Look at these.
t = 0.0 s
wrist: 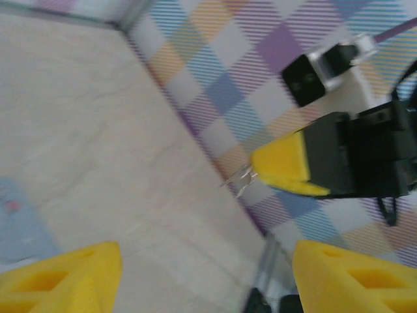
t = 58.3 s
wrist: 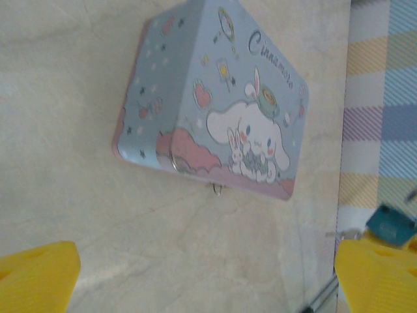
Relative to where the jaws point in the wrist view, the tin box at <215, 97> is 3.3 cm up.
